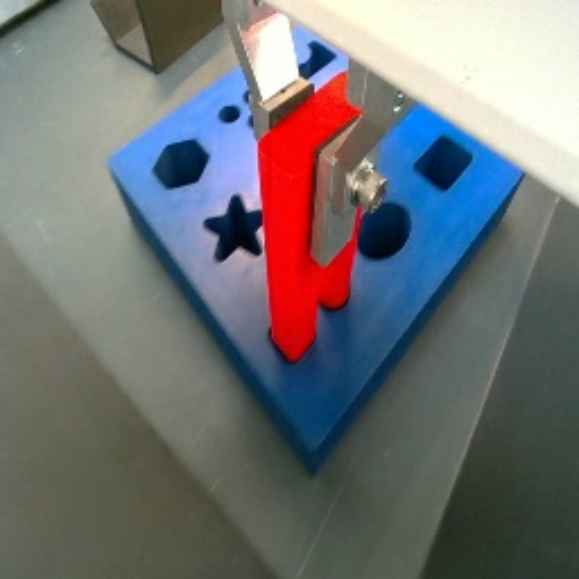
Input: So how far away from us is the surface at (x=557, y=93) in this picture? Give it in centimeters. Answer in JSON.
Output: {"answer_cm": 5.9}
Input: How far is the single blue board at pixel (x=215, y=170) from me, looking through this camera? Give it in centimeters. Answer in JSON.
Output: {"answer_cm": 26.5}
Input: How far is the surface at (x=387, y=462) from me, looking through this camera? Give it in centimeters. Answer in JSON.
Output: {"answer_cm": 22.0}
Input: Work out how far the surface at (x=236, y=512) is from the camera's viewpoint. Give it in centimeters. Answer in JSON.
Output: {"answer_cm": 21.1}
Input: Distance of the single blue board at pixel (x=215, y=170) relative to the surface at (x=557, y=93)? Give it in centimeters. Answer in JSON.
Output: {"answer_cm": 23.1}
